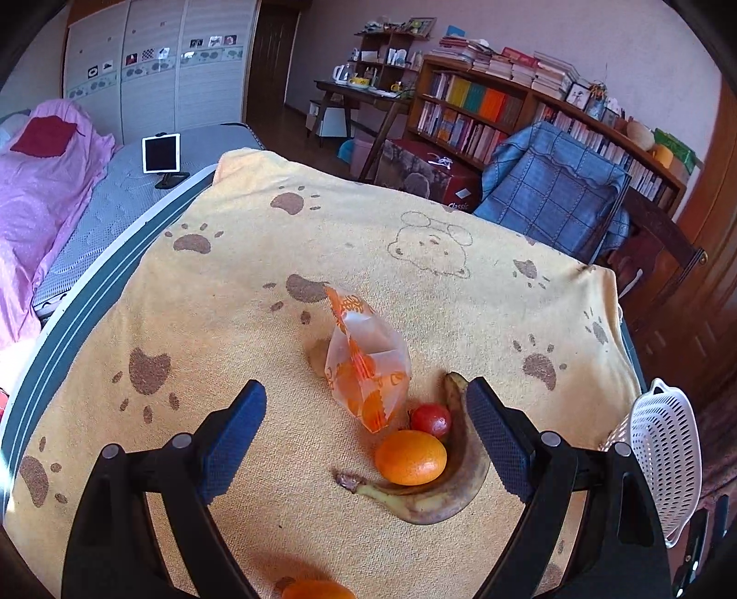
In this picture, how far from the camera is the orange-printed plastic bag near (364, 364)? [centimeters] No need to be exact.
About 14 centimeters

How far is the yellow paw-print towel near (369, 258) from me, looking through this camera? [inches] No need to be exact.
About 12 inches

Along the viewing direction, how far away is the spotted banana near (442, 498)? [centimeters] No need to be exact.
About 14 centimeters

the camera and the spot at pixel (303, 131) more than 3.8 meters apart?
Nope

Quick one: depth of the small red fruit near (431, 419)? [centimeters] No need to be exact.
About 18 centimeters

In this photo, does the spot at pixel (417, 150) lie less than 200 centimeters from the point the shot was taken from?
Yep

